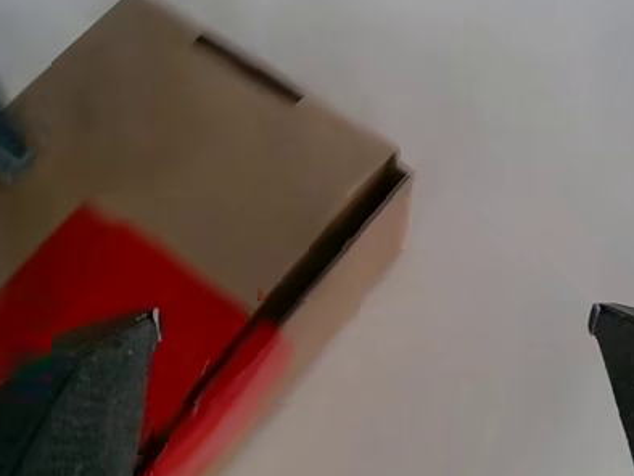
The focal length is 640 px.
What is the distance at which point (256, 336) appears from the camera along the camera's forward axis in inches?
5.43

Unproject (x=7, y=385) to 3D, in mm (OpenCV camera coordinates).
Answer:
(-35, 17, 72)

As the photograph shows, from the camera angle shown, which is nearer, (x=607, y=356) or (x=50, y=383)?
(x=50, y=383)

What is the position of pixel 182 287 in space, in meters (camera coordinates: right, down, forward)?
(-0.029, 0.011, 0.138)

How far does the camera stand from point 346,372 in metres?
0.176

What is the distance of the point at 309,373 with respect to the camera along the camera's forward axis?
0.179m

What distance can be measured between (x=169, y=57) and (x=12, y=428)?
0.393ft

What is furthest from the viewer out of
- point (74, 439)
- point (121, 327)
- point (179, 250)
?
point (179, 250)

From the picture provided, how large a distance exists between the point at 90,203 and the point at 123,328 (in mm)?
67

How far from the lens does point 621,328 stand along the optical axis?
90 millimetres

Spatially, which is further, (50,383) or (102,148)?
(102,148)

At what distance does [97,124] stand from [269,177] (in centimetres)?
4.6

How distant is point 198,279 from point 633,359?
88 mm

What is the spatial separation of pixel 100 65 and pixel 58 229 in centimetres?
4.7

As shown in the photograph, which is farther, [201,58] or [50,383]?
[201,58]

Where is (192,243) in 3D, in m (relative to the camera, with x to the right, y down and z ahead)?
(-0.027, 0.001, 0.142)

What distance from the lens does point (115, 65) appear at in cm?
16.6

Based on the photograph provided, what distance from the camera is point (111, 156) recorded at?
0.154 meters

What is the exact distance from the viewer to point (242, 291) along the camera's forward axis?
0.136 metres

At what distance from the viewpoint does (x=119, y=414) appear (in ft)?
0.281

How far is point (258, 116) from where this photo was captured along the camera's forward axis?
15.4 centimetres

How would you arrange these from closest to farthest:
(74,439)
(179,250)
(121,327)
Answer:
(74,439) → (121,327) → (179,250)
